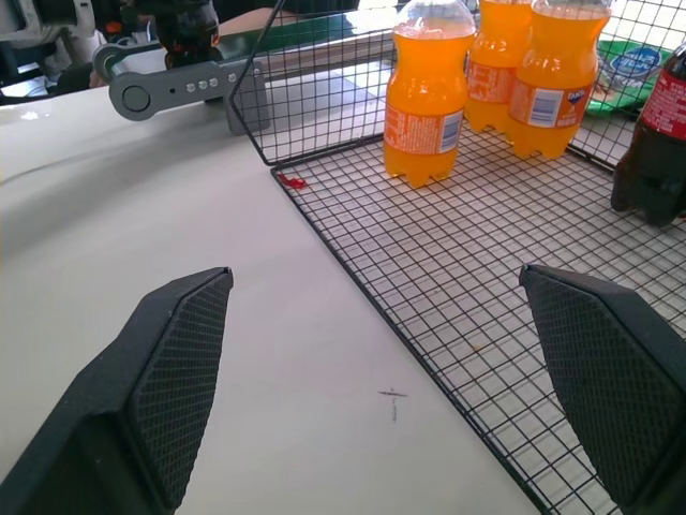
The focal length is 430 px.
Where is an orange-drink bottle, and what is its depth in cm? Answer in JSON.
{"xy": [434, 31], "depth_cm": 28.3}
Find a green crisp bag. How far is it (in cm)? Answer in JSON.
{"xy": [629, 64], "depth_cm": 50.0}
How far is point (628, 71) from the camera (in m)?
0.493
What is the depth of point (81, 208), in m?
0.346
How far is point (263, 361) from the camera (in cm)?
23.4
